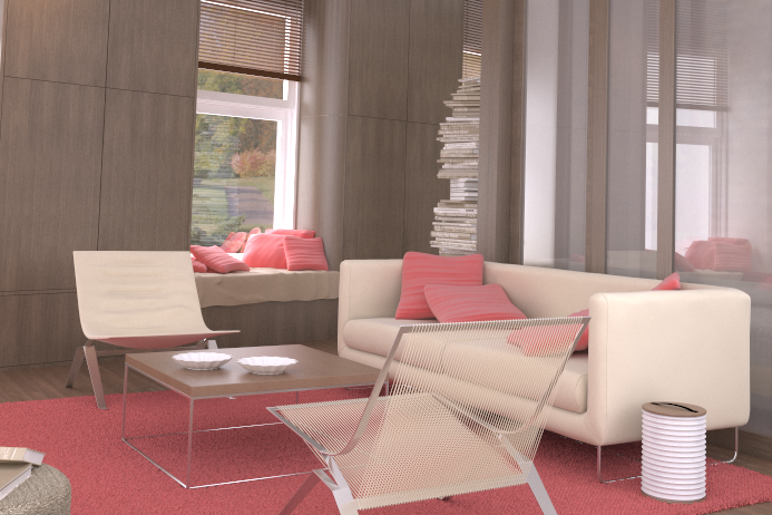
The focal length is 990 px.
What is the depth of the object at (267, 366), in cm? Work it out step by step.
Opposite edges: (237, 360), (297, 360)
Actual size ≈ 24.5 cm
Apparent size = 297 - 237 = 60 px
Depth = focal length × actual size / apparent size = 990 × 24.5 / 60 = 404.2 cm
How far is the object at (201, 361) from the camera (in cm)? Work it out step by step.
Opposite edges: (172, 357), (231, 357)
Actual size ≈ 24.6 cm
Apparent size = 231 - 172 = 59 px
Depth = focal length × actual size / apparent size = 990 × 24.6 / 59 = 412.8 cm
